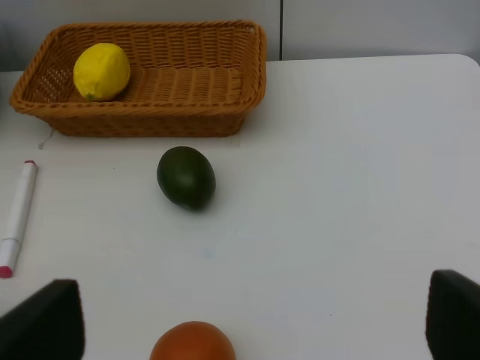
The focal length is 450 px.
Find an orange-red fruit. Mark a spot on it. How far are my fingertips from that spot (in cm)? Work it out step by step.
Where the fingertips would meet: at (255, 299), depth ≈ 12.0 cm
Orange-red fruit: at (193, 343), depth ≈ 33.5 cm
Ahead = object depth - fingertip depth = 33.5 - 12.0 = 21.5 cm
Right of the fingertips ≈ -3.7 cm
Down from the fingertips ≈ 8.8 cm
Total distance = √(ahead² + right² + down²) = √(21.5² + (-3.7)² + 8.8²) = 23.5 cm
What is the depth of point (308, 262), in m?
0.445
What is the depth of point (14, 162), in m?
0.570
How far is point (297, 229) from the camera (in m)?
0.472
